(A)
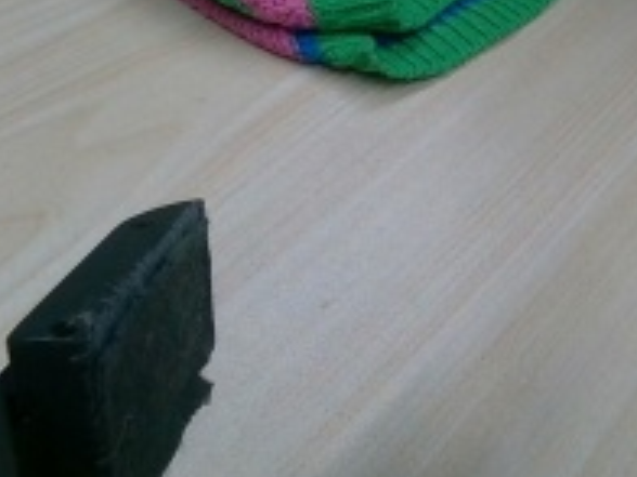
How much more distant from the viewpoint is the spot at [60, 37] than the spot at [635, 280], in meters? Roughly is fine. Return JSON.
{"estimate_m": 0.05}

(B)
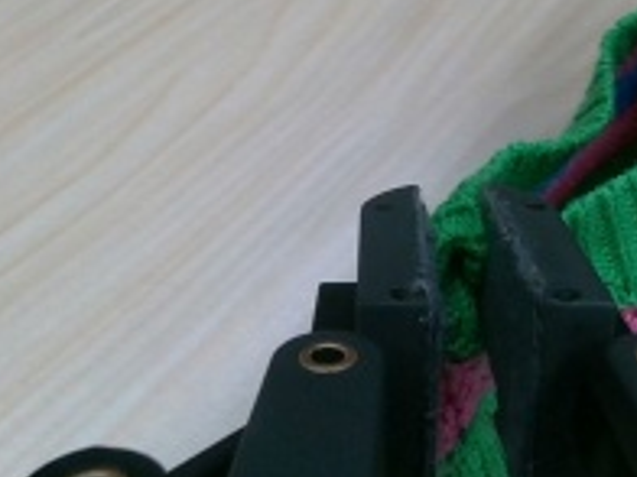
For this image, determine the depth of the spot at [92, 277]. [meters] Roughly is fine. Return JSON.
{"estimate_m": 0.22}

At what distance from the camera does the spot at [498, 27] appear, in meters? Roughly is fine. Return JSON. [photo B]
{"estimate_m": 0.28}

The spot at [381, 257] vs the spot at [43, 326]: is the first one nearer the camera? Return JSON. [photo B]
{"estimate": true}

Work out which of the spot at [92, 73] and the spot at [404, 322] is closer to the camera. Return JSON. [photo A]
{"estimate": "spot at [404, 322]"}

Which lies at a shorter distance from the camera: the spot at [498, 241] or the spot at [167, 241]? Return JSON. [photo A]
{"estimate": "spot at [167, 241]"}

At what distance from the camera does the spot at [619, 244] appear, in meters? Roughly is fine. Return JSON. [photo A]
{"estimate_m": 0.17}

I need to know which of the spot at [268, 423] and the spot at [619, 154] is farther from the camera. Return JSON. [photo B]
{"estimate": "spot at [619, 154]"}

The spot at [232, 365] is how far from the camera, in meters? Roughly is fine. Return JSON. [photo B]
{"estimate_m": 0.21}

